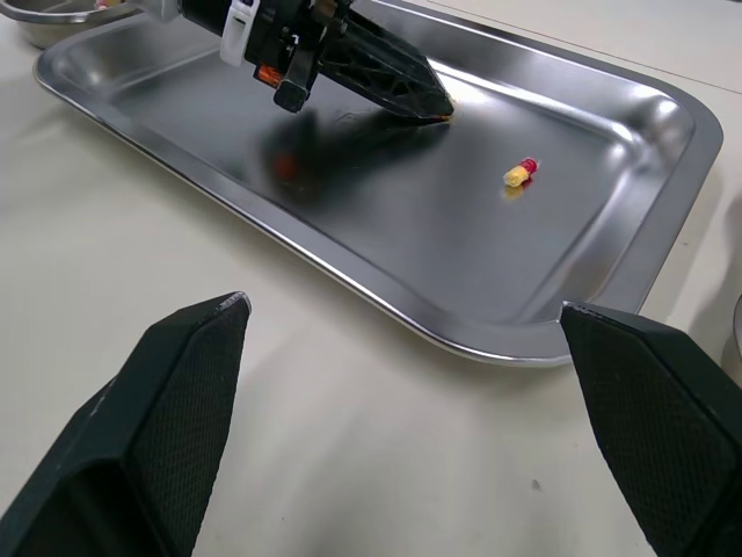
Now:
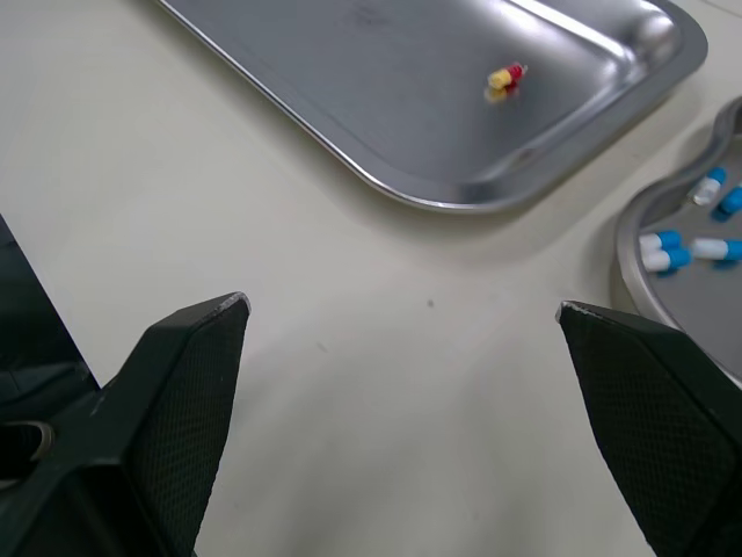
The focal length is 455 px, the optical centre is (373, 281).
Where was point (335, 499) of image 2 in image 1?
out of view
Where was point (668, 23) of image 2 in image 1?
[674, 107]
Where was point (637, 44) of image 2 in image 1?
[644, 128]
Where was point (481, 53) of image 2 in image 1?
[489, 150]
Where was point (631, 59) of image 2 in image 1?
[640, 142]
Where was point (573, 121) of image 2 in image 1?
[607, 215]
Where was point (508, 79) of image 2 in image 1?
[525, 176]
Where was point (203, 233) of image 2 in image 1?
hidden
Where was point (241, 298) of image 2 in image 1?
on the gripper
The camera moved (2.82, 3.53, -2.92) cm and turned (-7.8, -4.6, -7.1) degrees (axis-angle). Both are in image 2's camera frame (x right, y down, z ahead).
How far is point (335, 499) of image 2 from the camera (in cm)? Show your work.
In image 1: out of view, so can't triangulate
Depth by eye ~ 12.7 cm
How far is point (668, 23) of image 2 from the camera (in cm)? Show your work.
In image 1: (674, 107)
Lens distortion: small
With the camera's turn undone = (674, 107) rotated by (7.8, 4.6, 7.1) degrees = (777, 65)
Parallax in x = 777 - 668 = 109 px
Pixels from centre = 777 - 373 = 404 px
Depth = (focal length * move right - pixels from centre * move ahead) / parallax = (455 * 2.82 - 404 * (-2.92)) / 109 = (1283.1 - (-1179.68)) / 109 = 2462.78 / 109 = 22.6 cm
